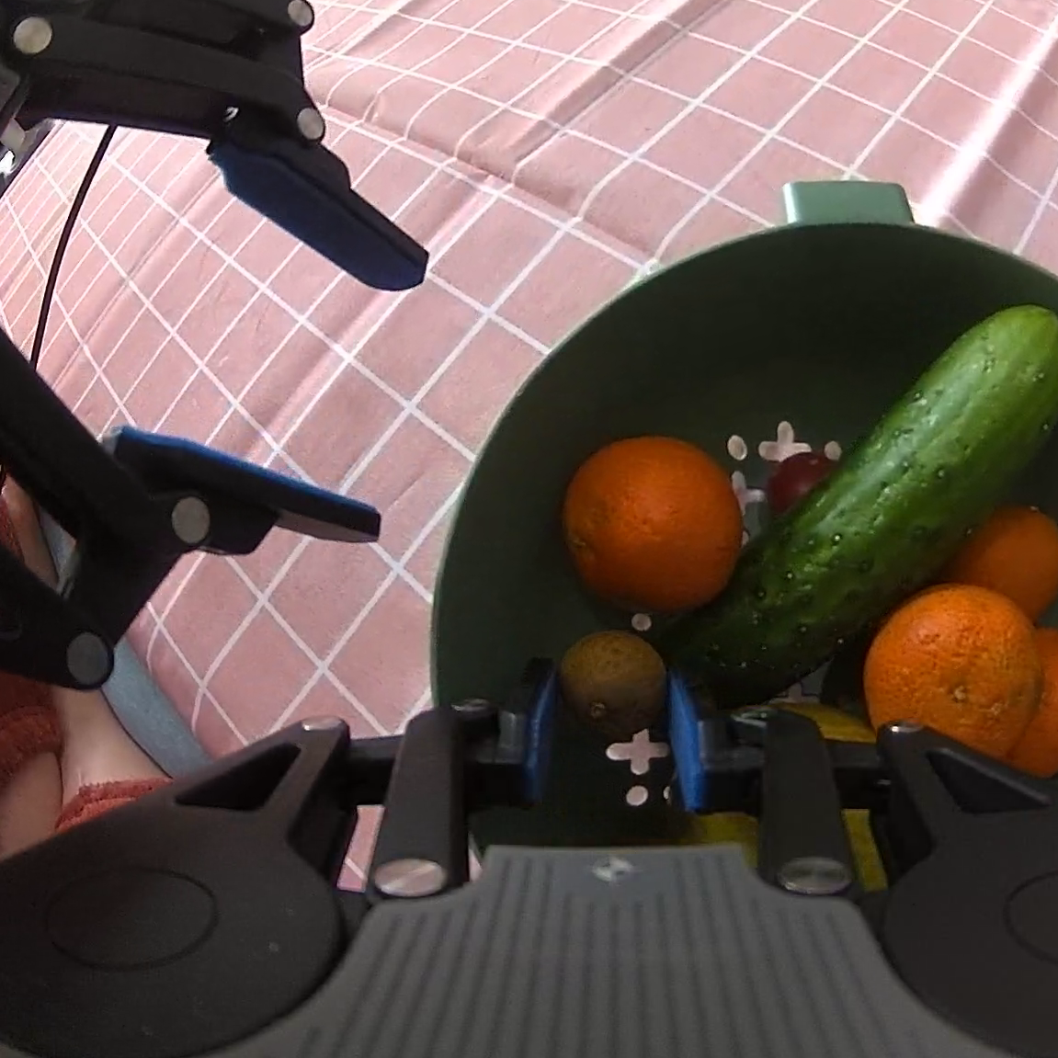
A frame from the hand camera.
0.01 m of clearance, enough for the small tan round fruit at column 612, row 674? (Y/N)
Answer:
N
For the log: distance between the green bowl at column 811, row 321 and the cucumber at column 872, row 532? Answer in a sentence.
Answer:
The distance is about 0.061 m.
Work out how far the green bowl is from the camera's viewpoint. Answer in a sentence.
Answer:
It's about 0.174 m away.
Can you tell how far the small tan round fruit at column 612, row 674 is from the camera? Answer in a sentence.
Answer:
I'd say 0.147 m.
